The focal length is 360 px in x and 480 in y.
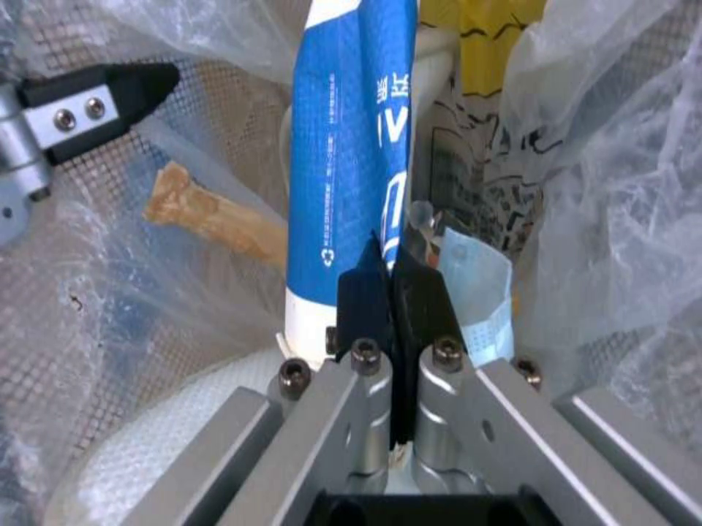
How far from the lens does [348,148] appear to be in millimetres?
143

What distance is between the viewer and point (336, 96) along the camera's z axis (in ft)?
0.462

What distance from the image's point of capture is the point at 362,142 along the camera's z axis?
14.2 cm

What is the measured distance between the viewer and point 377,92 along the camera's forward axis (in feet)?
0.429

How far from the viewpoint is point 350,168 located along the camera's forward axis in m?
0.143

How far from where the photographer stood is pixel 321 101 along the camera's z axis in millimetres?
142

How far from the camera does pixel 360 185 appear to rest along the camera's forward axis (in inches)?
5.63

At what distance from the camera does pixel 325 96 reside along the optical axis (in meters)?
0.142
